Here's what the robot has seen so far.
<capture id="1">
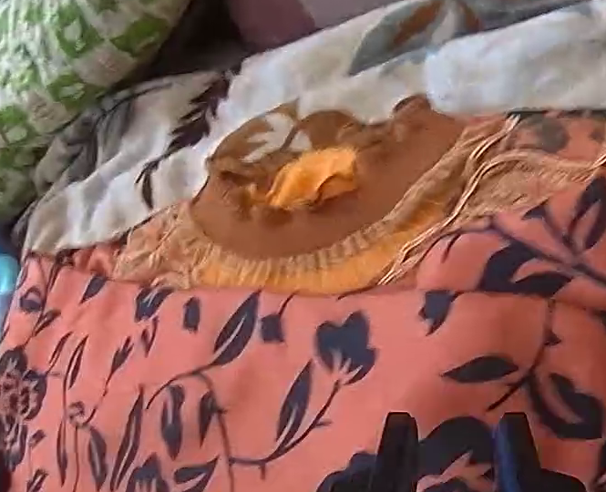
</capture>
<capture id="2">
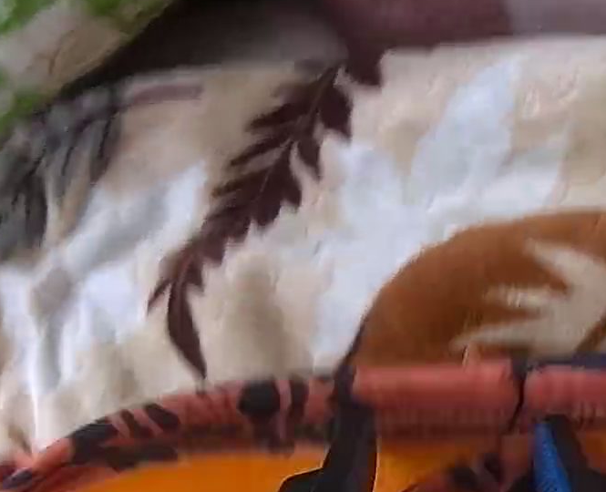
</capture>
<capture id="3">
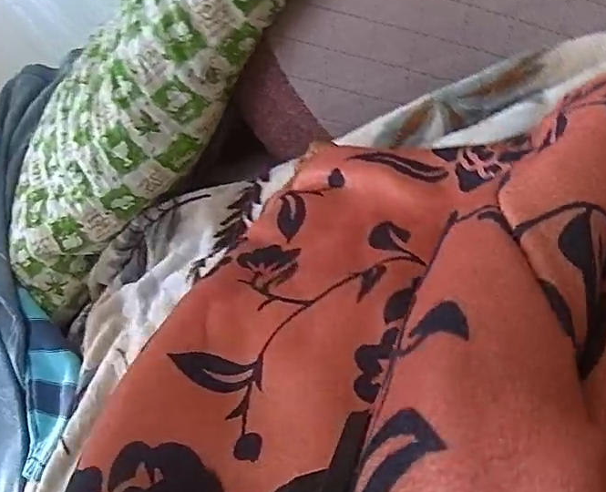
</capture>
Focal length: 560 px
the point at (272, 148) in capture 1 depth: 32 cm.
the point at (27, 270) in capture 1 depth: 38 cm.
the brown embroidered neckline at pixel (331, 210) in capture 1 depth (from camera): 25 cm.
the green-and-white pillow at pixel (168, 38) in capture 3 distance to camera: 43 cm.
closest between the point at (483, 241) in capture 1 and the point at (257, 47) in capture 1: The point at (483, 241) in capture 1.
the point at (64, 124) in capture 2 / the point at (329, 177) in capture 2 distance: 12 cm.
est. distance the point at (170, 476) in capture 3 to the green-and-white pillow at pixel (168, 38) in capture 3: 36 cm.
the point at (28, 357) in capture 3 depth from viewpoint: 57 cm.
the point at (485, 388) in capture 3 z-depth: 9 cm.
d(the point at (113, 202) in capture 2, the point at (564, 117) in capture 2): 17 cm.
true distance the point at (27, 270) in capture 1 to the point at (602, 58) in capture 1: 38 cm.
